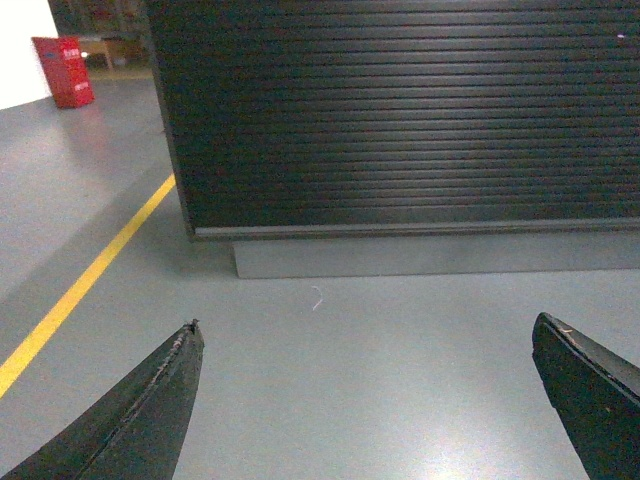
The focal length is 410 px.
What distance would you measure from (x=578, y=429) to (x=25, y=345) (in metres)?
1.117

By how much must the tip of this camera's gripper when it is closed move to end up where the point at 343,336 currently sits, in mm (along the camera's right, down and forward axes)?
(23, 174, 812)

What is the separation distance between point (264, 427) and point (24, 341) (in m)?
0.627

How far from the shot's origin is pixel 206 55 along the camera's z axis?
777mm

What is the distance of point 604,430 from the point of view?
0.254 feet

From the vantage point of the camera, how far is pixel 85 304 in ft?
3.388

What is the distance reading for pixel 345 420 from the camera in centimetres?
72.8

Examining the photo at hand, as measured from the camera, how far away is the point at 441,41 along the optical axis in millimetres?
769

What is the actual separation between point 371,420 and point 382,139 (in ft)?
1.847

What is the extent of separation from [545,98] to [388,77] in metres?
0.333

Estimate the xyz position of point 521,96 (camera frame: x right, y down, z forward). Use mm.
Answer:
(398, -319, 830)

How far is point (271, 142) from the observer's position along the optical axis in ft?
2.825

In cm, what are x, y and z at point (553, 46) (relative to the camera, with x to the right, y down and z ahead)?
(43.8, -39.9, 78.1)

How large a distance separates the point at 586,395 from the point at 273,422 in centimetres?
72.2

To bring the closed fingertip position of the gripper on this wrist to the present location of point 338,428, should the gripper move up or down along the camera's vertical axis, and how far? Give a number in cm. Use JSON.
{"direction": "down", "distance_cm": 29.6}

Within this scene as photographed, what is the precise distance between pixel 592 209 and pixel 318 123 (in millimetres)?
686

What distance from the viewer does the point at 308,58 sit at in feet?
2.564

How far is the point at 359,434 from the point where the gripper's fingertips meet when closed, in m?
0.677

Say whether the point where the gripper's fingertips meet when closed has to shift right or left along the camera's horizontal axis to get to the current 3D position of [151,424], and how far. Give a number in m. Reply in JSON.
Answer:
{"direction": "left", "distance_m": 0.043}

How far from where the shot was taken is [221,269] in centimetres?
115.7

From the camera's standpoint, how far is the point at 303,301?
102.3cm

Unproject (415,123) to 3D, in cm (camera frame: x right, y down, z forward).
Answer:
(18.0, -26.6, 84.3)
